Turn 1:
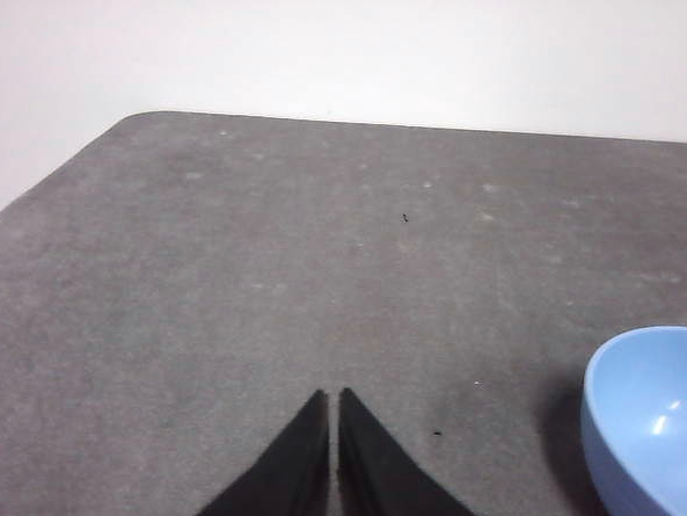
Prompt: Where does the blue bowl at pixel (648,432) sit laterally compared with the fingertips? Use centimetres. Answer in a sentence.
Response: To be in line with the blue bowl at pixel (648,432), the fingertips should slide 15.7 cm to the right.

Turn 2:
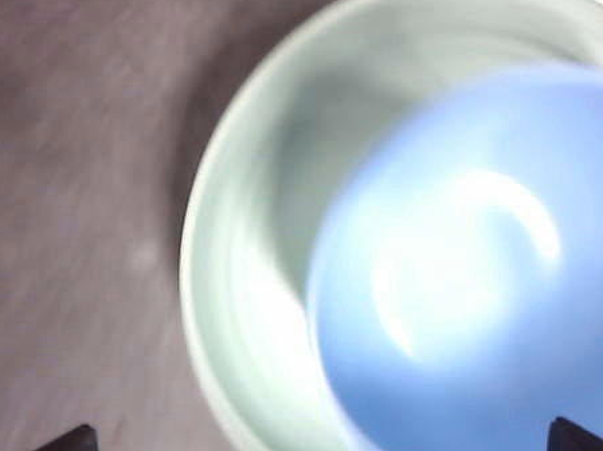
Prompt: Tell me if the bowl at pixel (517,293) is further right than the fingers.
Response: yes

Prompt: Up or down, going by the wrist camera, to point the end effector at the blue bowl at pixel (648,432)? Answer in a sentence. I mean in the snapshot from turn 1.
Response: To point right at the blue bowl at pixel (648,432), the image-frame shift for the gripper is down.

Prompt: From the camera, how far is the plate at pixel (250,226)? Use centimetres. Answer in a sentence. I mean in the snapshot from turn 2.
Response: The plate at pixel (250,226) has a depth from the camera of 21.1 cm.

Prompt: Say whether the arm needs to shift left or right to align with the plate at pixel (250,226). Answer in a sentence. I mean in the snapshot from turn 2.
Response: The lateral correction needed for the plate at pixel (250,226) is to the left.

